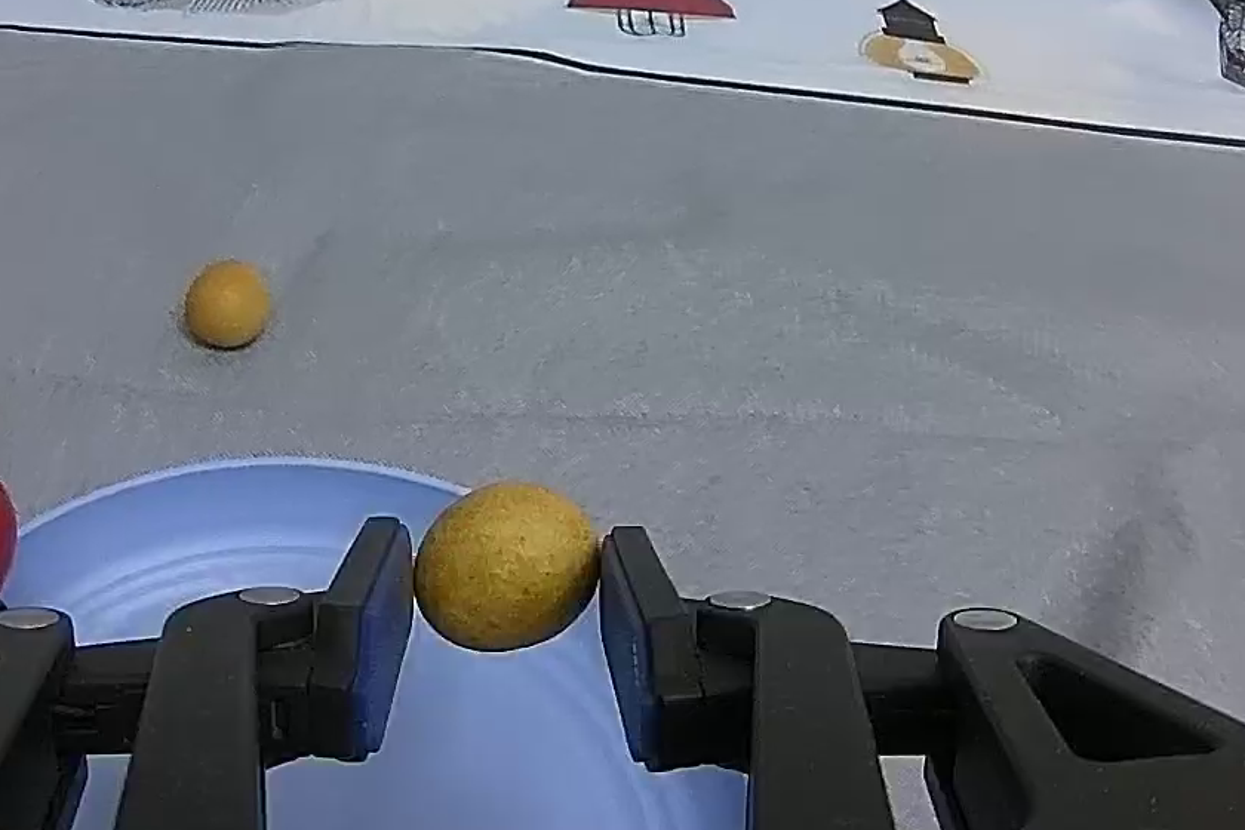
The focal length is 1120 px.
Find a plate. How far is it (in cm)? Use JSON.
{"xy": [224, 528], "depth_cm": 27.3}
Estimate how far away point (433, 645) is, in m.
0.263
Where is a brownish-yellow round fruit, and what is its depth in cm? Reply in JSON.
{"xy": [509, 565], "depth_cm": 14.5}
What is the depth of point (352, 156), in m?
0.424
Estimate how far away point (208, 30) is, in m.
0.494
